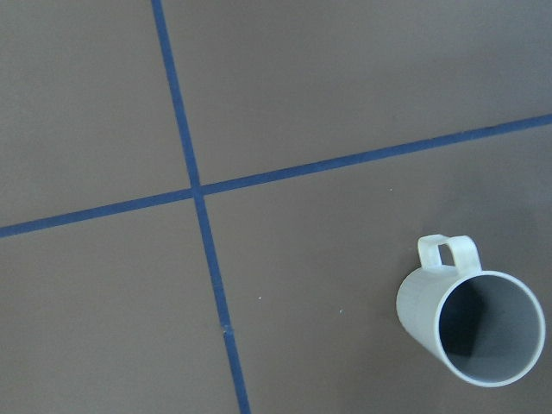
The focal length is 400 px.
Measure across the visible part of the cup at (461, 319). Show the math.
True size ≈ 7.9 cm
Edges: (433, 353), (502, 272)
Size in pixels = √((502 − 433)² + (353 − 272)²) = 106 px
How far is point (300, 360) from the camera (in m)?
0.379
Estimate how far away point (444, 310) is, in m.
0.380
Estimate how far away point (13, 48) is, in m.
0.390
